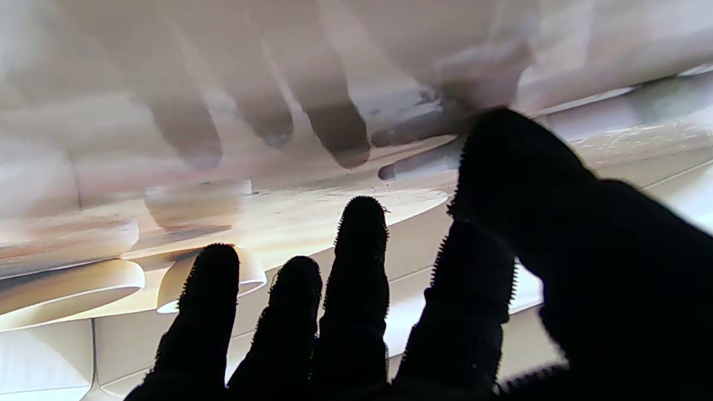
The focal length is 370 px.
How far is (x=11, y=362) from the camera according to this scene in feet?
1.33

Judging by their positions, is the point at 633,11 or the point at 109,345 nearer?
the point at 633,11

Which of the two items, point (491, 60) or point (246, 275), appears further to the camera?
point (246, 275)

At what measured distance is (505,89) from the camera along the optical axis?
0.07m

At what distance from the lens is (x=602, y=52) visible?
0.06 meters

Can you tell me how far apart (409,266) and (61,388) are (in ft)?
1.38

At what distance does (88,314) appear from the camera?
1.400 ft

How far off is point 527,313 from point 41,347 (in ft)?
1.90

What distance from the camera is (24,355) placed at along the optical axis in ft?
1.34

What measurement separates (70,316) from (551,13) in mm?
548

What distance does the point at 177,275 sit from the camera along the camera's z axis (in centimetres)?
44.4

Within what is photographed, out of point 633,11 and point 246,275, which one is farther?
point 246,275

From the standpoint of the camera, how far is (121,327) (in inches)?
16.87

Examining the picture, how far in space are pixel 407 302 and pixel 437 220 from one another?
10.9 cm

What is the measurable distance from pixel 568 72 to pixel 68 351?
0.55m

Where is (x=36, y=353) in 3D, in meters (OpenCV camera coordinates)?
(-0.371, 0.178, 0.412)

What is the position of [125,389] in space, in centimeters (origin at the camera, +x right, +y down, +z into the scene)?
(-26.0, 21.3, 40.9)

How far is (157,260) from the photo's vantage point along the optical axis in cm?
45.0

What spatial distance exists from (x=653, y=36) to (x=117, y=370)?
526 millimetres

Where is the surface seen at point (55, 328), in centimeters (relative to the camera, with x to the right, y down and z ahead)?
(-35.6, 15.2, 42.3)

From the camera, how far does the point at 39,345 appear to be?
416mm
